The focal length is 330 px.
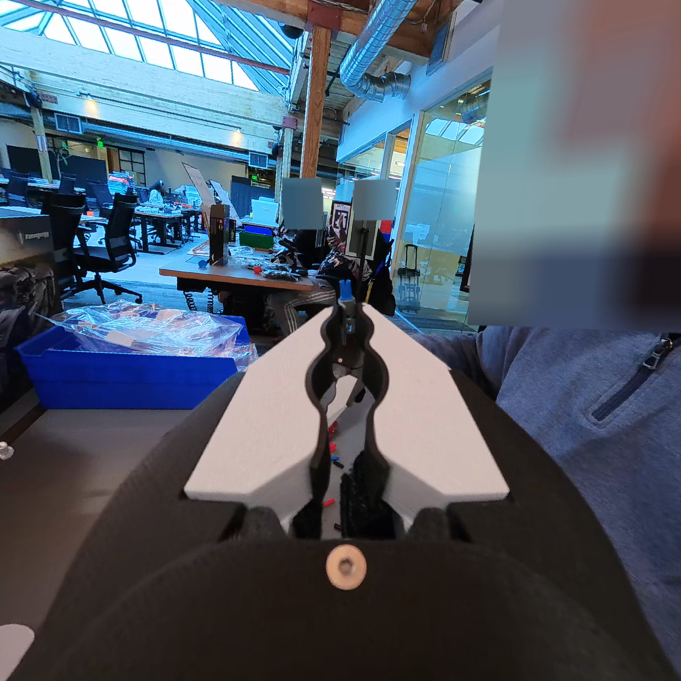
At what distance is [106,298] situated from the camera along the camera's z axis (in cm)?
323.1

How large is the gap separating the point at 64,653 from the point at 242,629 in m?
0.03

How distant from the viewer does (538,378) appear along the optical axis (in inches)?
14.15

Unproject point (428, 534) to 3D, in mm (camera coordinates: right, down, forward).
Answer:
(15, 33, 56)

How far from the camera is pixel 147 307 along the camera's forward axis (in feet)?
2.09

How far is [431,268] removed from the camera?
436.6cm

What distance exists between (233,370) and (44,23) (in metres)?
7.83

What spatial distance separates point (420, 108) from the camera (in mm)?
3851

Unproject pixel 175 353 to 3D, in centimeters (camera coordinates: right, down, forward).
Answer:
(-25.7, 1.9, 51.6)

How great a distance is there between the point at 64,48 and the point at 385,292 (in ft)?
21.45

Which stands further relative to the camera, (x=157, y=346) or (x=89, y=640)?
(x=157, y=346)

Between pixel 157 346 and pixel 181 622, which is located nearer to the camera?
pixel 181 622

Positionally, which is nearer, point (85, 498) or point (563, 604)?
point (563, 604)

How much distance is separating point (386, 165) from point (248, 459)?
5.66 meters

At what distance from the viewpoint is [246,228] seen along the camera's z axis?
352.5cm

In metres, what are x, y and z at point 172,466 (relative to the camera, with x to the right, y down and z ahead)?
(-0.035, 0.026, 0.069)

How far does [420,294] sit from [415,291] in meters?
0.19

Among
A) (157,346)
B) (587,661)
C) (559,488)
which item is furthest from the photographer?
(157,346)

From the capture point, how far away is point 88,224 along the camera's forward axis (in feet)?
10.39

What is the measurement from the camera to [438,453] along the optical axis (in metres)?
0.07

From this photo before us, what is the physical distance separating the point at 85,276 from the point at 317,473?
399.1 centimetres

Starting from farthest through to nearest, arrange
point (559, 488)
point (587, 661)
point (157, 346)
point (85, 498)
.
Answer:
point (157, 346) > point (85, 498) > point (559, 488) > point (587, 661)

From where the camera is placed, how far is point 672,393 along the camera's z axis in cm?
24.8
